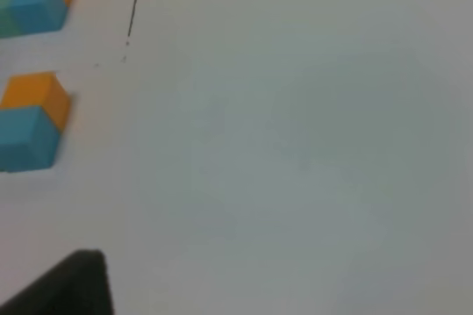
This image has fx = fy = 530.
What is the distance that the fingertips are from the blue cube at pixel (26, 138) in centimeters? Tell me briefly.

From the fingertips, the distance to the blue cube at pixel (26, 138) comes to 34.4 cm.

